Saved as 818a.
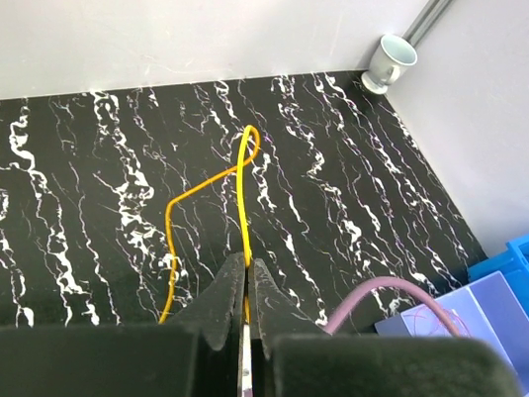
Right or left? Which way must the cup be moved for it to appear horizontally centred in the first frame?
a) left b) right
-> a
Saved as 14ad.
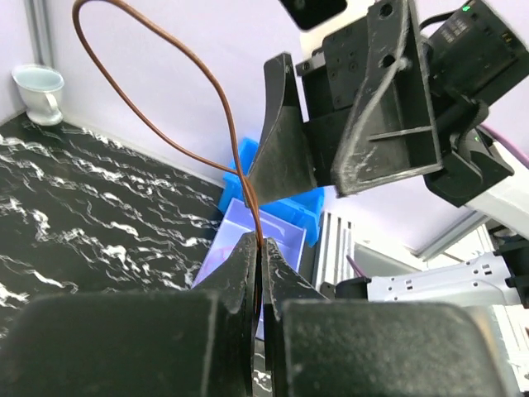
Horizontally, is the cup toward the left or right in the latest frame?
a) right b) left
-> b
